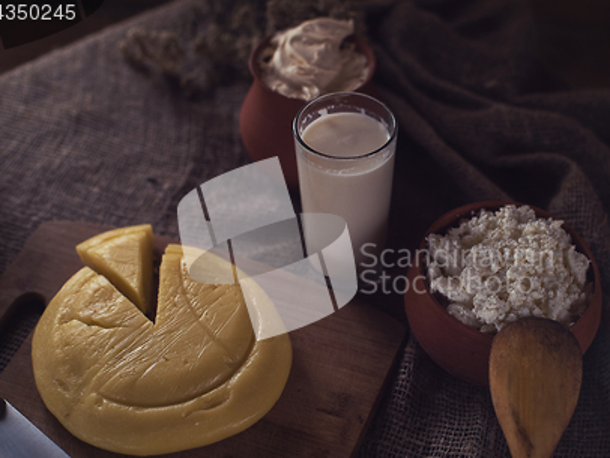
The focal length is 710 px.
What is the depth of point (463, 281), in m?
0.44
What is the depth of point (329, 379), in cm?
48.5
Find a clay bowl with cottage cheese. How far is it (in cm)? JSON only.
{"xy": [463, 337], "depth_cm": 44.3}
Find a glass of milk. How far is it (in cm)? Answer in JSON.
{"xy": [347, 167], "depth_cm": 46.5}
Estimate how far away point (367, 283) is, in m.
0.56
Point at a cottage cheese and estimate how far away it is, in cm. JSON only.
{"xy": [508, 269], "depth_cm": 43.9}
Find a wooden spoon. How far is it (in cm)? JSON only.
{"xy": [534, 391], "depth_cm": 42.2}
